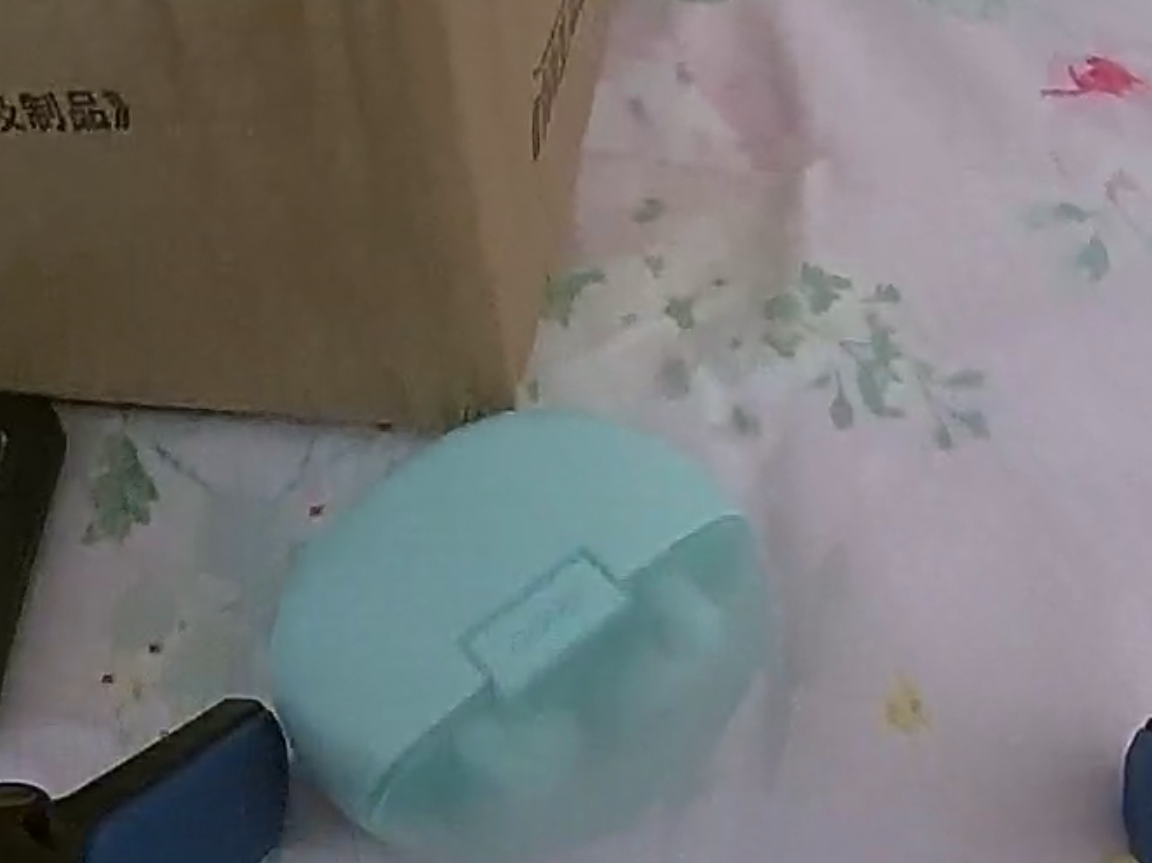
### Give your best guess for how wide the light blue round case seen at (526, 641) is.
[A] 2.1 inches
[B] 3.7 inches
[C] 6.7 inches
[A] 2.1 inches

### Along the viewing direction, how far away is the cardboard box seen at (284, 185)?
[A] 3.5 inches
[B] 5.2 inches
[B] 5.2 inches

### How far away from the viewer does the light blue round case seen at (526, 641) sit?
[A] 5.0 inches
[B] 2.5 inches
[A] 5.0 inches

